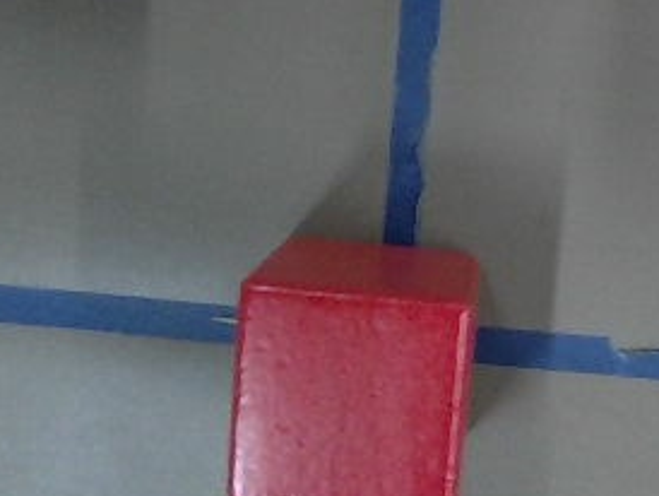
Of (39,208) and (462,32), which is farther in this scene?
(39,208)

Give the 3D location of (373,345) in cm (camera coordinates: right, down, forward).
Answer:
(0.9, 2.0, 23.8)

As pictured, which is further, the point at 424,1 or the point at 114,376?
the point at 114,376

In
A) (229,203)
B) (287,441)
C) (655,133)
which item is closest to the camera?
(287,441)

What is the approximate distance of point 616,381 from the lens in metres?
0.282

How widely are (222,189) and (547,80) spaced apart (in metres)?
0.086

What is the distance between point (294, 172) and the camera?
0.932ft

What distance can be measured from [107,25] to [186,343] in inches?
3.25

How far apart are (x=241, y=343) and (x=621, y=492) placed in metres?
0.112

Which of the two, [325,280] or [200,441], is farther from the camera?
[200,441]

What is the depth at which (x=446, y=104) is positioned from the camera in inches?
10.81

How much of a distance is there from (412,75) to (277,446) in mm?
94

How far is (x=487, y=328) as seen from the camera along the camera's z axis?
0.934ft

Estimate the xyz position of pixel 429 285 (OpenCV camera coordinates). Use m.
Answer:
(0.022, 0.008, 0.248)

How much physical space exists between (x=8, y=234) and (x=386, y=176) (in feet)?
0.319

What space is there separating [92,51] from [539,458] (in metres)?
0.153

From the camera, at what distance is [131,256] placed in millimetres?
295

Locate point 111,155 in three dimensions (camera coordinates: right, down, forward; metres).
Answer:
(-0.054, -0.024, 0.290)

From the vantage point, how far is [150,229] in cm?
29.3

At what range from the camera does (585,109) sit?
26.9cm

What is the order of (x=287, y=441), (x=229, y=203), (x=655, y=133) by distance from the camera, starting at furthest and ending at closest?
(x=229, y=203) → (x=655, y=133) → (x=287, y=441)

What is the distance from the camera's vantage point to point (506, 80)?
0.271 m

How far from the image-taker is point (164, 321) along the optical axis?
29.7 cm
